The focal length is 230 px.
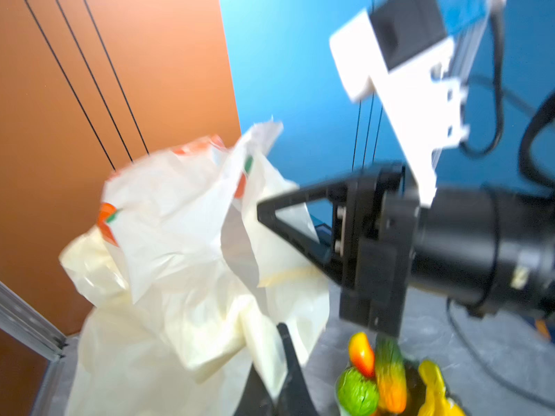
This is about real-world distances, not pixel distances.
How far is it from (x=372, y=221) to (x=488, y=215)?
0.168 feet

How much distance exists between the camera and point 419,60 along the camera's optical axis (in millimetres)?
103

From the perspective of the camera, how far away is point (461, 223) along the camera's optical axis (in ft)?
0.364

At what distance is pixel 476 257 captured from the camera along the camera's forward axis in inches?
4.21

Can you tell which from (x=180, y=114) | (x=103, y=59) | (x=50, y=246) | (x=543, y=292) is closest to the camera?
(x=543, y=292)

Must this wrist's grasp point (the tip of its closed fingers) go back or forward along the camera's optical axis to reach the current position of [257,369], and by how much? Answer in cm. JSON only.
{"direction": "back", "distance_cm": 2.5}

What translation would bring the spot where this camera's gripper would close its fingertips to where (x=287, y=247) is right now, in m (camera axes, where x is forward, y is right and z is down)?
(0.080, 0.009, -0.022)

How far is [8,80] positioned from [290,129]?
0.509 metres

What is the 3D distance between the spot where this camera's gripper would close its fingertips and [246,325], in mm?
16

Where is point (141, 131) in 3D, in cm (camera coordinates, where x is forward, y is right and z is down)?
(46.6, -27.5, -14.5)

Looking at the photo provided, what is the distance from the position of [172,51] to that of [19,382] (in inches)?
31.58

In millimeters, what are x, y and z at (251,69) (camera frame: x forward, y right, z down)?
(481, -54, -269)

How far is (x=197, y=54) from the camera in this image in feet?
1.422

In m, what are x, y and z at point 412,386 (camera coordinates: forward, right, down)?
(0.433, 0.247, 0.305)

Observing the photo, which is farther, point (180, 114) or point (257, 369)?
point (180, 114)

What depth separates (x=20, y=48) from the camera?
13.65 inches

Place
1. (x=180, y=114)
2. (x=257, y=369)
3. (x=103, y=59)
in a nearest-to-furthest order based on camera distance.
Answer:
(x=257, y=369)
(x=103, y=59)
(x=180, y=114)

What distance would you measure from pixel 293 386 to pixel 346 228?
82mm

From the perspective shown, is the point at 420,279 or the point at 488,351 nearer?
the point at 420,279

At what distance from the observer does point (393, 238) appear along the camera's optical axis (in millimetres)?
110

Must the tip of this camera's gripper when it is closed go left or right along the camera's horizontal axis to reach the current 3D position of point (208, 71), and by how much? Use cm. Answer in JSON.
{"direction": "left", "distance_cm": 13.4}

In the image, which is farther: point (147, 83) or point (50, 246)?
point (50, 246)

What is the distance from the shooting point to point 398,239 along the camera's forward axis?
0.109 meters

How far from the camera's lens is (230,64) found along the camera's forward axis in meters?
0.461

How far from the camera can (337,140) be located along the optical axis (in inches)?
25.64

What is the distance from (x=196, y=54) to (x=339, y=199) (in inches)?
17.32

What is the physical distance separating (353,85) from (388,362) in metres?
0.504
